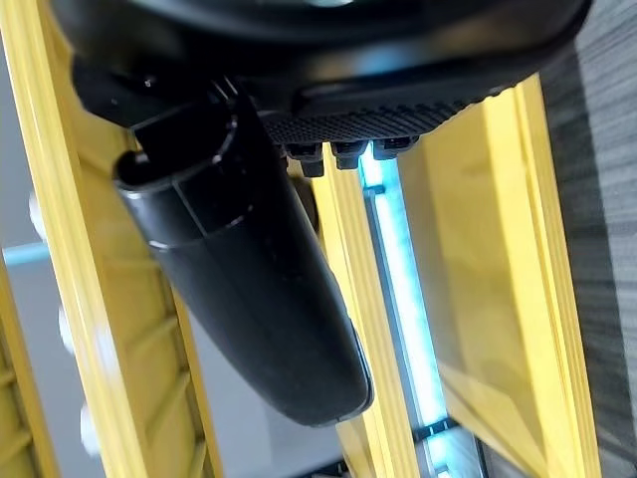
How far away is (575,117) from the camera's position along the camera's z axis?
0.68m

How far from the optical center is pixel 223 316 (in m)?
0.07

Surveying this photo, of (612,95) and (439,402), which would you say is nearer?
(612,95)

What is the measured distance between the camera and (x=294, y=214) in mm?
66

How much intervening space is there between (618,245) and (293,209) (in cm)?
86.6

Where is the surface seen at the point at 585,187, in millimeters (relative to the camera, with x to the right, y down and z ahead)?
(611, -137, 681)

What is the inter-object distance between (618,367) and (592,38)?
0.72m

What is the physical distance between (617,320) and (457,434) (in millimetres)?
579

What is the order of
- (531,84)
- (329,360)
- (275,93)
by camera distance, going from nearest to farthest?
1. (275,93)
2. (329,360)
3. (531,84)

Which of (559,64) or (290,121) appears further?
(559,64)

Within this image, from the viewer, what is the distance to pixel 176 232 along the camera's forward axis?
0.185ft

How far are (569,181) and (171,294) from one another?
1.01 meters

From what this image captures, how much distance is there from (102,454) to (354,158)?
54.0 centimetres

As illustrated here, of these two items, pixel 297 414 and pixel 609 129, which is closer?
pixel 297 414

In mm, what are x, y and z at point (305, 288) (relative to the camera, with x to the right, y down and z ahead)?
(-3, 9, 69)

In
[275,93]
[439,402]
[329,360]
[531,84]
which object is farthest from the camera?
[439,402]

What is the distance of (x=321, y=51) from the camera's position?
1.97 inches

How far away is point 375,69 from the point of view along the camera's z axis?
0.173 ft

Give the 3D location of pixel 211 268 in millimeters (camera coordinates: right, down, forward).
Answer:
(-22, 4, 60)

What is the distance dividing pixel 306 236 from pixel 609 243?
0.87 metres

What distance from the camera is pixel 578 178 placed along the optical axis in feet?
2.27

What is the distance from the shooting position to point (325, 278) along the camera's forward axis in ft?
0.24

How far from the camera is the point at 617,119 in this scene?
0.60m
